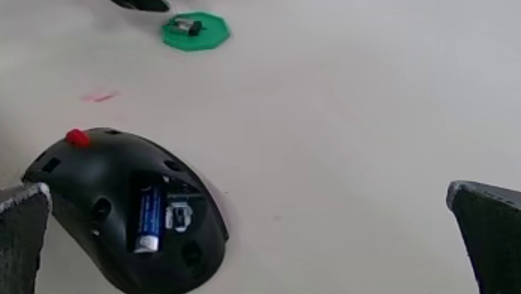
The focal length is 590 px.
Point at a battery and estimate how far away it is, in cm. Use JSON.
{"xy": [151, 195], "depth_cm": 25.4}
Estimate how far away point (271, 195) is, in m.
0.289
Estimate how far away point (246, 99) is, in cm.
34.7
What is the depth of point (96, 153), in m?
0.273
